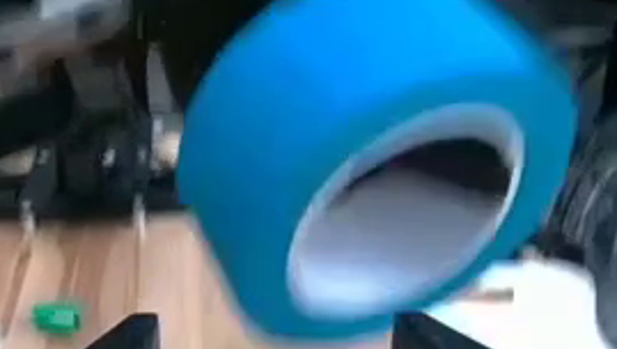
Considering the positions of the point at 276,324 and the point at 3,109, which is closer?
the point at 276,324

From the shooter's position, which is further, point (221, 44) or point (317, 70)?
point (221, 44)

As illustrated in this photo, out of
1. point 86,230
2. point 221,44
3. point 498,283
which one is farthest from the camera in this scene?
point 86,230

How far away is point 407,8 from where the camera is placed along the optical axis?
0.360 ft

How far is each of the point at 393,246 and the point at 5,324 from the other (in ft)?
1.70

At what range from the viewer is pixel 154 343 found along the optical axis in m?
0.10

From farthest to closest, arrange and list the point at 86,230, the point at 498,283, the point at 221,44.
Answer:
1. the point at 86,230
2. the point at 498,283
3. the point at 221,44

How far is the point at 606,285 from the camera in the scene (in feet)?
5.55

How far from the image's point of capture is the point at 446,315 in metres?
0.53

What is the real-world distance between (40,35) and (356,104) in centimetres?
8.2

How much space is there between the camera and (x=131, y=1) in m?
0.15

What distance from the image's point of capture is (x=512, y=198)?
121mm

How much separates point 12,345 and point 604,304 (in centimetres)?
145.6

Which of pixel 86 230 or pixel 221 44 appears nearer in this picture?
pixel 221 44

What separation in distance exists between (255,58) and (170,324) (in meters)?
0.50

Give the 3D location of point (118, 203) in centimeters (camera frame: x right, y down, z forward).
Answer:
(-18.9, 2.8, 71.6)

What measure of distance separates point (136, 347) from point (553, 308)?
47.0cm

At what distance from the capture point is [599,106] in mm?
2854

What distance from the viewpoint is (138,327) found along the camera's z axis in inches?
3.86

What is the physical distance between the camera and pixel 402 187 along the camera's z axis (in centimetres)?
12.6

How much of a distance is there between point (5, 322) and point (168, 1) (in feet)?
1.63

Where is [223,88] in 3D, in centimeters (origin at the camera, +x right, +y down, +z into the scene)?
(-1.3, -1.2, 10.7)

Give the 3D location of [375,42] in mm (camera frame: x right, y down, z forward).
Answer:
(9, -18, 104)
